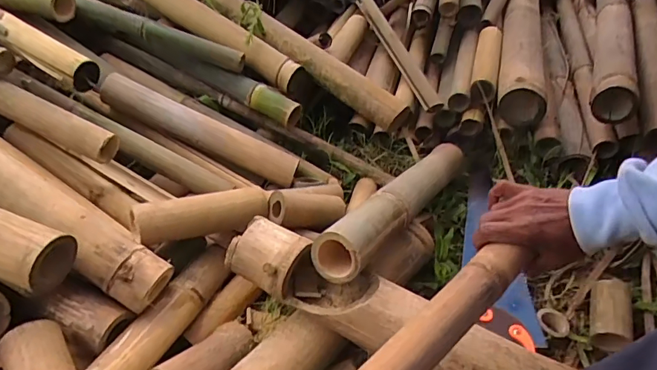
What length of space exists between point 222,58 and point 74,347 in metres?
0.576

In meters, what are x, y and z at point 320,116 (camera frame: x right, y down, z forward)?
(-0.016, -0.139, 0.944)

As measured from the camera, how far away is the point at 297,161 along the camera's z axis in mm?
893

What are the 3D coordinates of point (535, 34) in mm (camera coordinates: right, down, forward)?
(542, -392, 1205)

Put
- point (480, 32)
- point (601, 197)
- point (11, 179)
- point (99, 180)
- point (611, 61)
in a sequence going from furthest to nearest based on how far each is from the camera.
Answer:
point (480, 32) > point (611, 61) > point (99, 180) > point (11, 179) > point (601, 197)

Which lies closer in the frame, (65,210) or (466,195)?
(65,210)

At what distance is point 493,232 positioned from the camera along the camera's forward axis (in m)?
0.506

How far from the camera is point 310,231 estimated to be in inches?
29.38

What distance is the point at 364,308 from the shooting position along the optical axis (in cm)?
57.3

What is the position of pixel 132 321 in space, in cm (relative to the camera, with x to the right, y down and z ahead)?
(-26.1, 18.1, 61.0)

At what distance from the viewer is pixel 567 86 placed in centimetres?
108.8

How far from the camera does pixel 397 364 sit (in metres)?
0.421

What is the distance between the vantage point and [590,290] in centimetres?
73.7

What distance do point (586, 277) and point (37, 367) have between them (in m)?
0.783

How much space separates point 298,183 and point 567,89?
2.261ft

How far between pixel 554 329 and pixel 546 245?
0.892 ft

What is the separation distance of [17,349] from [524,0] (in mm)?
1271

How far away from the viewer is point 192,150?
880mm

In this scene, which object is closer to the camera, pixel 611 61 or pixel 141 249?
pixel 141 249

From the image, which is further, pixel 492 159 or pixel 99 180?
pixel 492 159

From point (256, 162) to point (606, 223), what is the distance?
1.916 feet

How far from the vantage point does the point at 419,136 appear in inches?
39.70

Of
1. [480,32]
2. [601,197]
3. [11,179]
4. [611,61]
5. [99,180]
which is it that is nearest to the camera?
[601,197]
